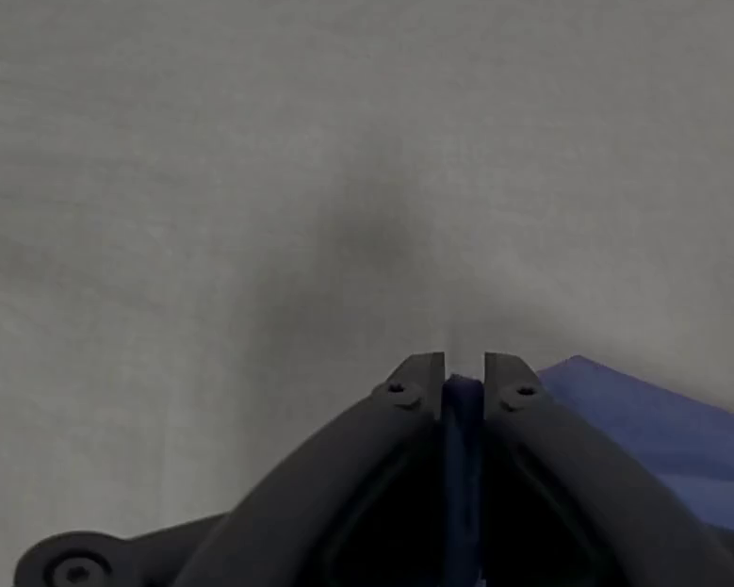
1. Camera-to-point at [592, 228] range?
0.297 m
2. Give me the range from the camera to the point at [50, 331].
0.257 m
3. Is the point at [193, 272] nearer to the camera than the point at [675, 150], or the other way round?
The point at [193, 272]
